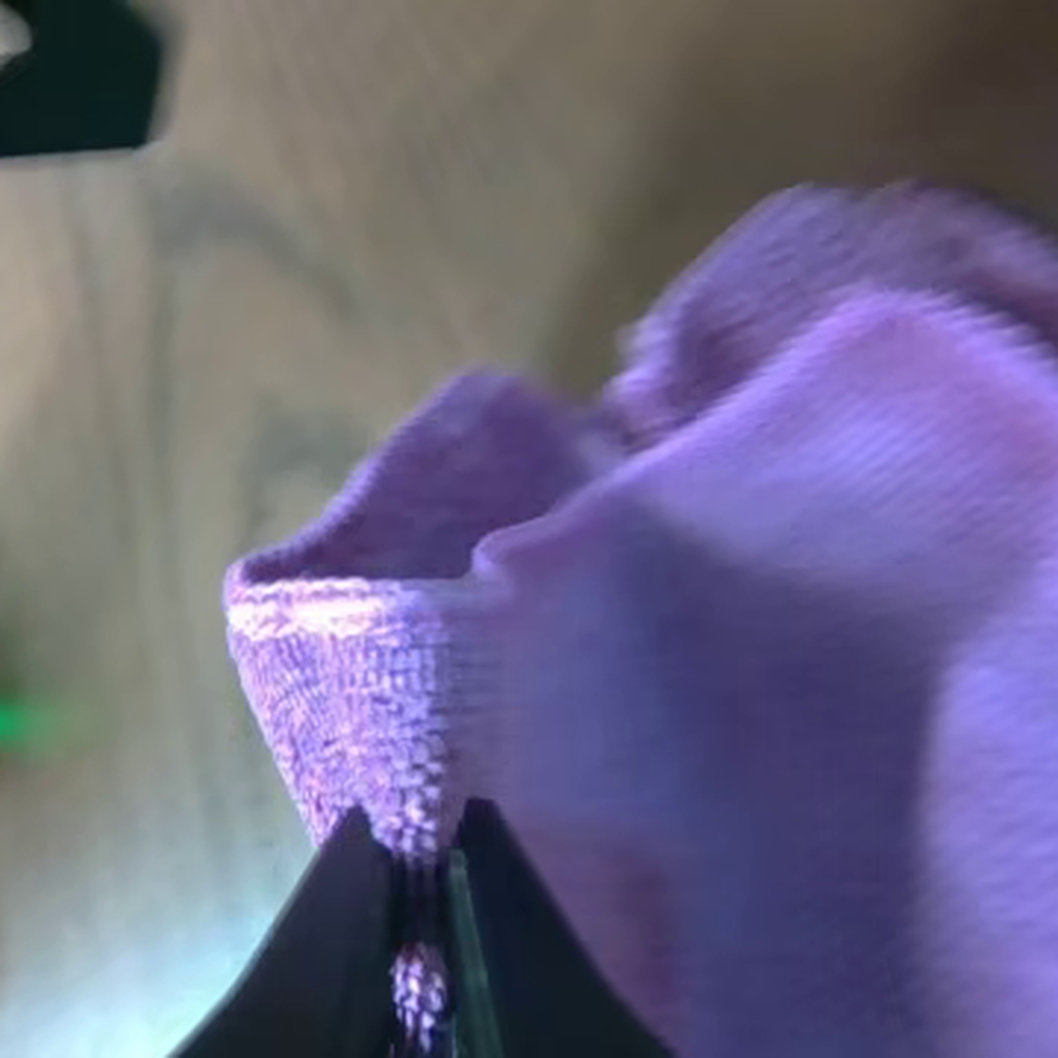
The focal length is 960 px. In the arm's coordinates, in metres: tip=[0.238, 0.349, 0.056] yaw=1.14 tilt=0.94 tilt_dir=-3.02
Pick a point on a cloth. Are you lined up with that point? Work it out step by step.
Cloth: at (856, 621)
Going straight down, the gripper lands at: (577, 870)
Offset right in the image: about 0.037 m
Offset up in the image: about 0.030 m
Image right, in the arm's axes = (cos(yaw), sin(yaw)) = (cos(1.14), sin(1.14)) = (0.418, 0.909)
Image up, in the arm's axes = (-sin(yaw), cos(yaw)) = (-0.909, 0.418)
Move = offset right * image right + offset up * image up = 0.037 * (0.418, 0.909) + 0.030 * (-0.909, 0.418) = (-0.012, 0.046) m
Target = tip + move = (0.238, 0.349) + (-0.012, 0.046) = (0.226, 0.395) m
Length of the move = sqrt((-0.012)^2 + 0.046^2) = 0.048 m
Lined up (within 0.02 m)? 0.048 >= 0.02, so no
